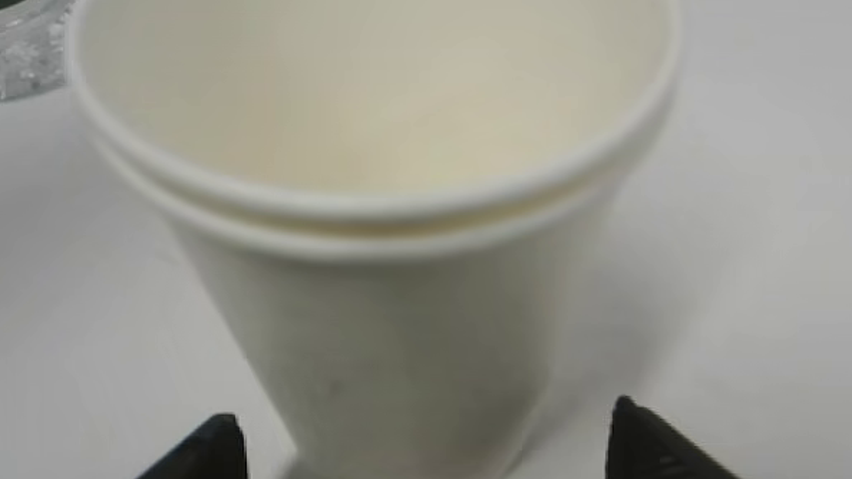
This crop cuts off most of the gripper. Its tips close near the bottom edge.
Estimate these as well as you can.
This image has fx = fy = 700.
Input: Describe the move, relative to the hand, that would put the fingertips at the bottle.
Output: Left 14.5 centimeters; up 6.0 centimeters; forward 18.3 centimeters
